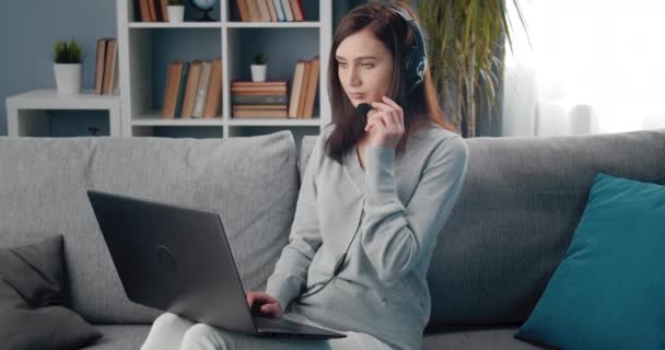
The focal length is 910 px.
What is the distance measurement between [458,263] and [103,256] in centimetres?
77

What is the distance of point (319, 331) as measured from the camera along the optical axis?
1.49 meters

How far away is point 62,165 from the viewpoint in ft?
6.66

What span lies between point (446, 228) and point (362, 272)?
356mm

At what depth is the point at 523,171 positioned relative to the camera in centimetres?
203

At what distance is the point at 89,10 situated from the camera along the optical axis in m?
4.07

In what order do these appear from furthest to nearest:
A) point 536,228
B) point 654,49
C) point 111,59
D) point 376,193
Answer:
point 111,59, point 654,49, point 536,228, point 376,193

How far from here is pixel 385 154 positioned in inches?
64.6

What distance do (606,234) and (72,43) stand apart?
264cm

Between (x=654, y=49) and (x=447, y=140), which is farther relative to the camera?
(x=654, y=49)

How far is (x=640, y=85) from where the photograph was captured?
2967mm

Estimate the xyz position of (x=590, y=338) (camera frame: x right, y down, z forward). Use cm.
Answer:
(51, 32, 179)

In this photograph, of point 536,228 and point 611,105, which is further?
point 611,105

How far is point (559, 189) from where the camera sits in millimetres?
2023

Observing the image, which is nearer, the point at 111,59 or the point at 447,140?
the point at 447,140

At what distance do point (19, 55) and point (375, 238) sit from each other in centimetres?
296

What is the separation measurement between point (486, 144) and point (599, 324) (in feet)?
1.61

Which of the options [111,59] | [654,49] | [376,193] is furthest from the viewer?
[111,59]

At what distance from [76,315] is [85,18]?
2474 millimetres

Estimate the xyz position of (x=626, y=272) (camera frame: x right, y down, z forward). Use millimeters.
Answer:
(577, 192, 1797)

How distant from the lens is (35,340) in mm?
1770

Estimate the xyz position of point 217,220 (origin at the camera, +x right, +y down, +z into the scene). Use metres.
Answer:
(-0.17, 0.07, 1.35)

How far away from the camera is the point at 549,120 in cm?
339
